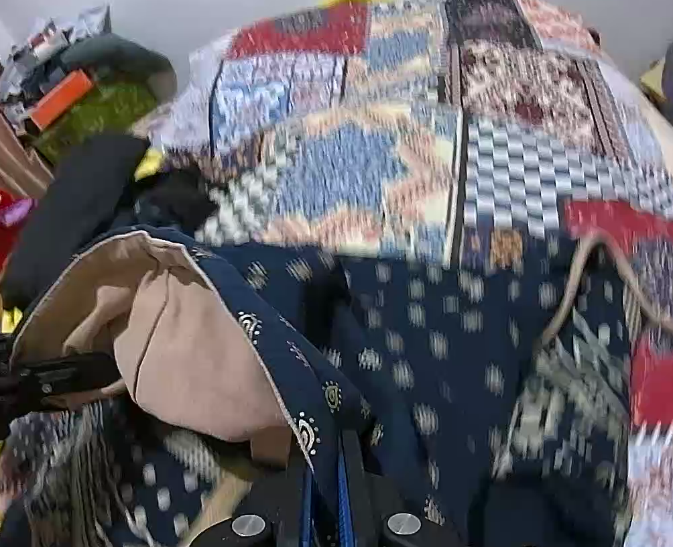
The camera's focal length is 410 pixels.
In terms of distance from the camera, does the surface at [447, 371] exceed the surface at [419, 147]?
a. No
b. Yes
a.
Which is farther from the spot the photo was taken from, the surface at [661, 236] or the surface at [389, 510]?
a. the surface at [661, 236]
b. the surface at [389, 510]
a.
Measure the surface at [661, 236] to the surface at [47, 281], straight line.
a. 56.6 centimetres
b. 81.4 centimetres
a.
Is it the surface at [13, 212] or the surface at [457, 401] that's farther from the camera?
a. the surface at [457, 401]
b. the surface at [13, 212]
b.
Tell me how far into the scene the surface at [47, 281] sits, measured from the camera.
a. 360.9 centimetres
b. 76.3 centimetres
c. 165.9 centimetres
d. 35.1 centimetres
d.
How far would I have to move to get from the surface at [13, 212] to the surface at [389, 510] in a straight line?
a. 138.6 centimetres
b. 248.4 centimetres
a.
